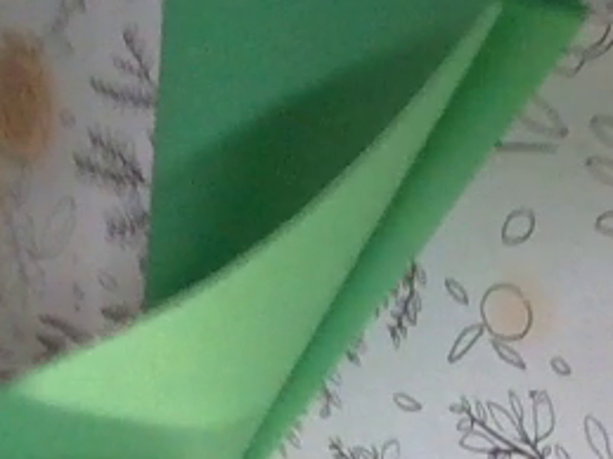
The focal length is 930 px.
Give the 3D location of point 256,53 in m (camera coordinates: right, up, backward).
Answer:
(-0.008, 0.030, -0.163)

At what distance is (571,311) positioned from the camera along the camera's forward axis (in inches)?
5.16

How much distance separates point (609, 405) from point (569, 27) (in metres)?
0.05

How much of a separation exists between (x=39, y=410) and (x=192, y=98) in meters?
0.06

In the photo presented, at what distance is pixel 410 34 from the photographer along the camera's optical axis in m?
0.14

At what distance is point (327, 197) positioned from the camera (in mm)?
136

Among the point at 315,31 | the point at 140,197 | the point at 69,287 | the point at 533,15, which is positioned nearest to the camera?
the point at 533,15

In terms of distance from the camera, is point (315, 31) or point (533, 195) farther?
point (315, 31)

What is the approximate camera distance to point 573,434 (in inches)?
5.28

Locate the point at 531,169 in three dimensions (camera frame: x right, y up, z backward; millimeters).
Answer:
(33, 9, -132)

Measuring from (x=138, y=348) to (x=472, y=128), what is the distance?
2.48 inches

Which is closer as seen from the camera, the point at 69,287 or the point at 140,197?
the point at 140,197

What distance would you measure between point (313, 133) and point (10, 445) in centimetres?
7.4

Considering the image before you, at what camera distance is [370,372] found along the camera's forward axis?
162mm

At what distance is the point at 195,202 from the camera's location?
0.18 m

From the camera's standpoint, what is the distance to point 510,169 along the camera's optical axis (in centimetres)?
13.5

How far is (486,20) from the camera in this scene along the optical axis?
0.13 meters

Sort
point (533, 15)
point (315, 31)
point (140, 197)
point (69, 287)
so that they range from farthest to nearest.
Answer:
1. point (69, 287)
2. point (140, 197)
3. point (315, 31)
4. point (533, 15)

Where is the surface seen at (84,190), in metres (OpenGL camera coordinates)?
(-0.049, 0.009, -0.216)

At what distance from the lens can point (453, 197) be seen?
0.467ft

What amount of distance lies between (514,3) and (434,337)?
0.06 m

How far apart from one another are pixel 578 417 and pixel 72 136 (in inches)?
5.24

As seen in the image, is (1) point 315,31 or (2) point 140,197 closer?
(1) point 315,31
